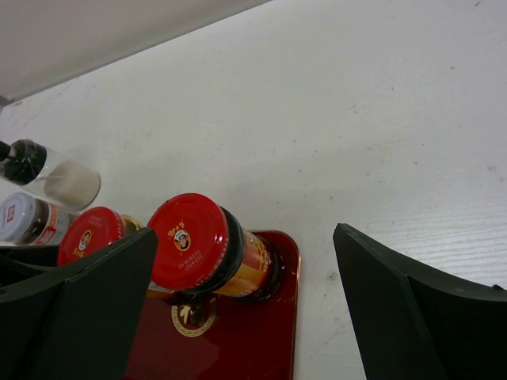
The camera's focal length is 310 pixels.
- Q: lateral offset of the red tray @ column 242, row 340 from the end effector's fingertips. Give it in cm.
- left 0.7 centimetres
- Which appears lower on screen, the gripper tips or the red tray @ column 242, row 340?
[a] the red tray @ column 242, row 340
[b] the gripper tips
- a
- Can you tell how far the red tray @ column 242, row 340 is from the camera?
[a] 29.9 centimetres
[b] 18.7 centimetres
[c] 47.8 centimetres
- a
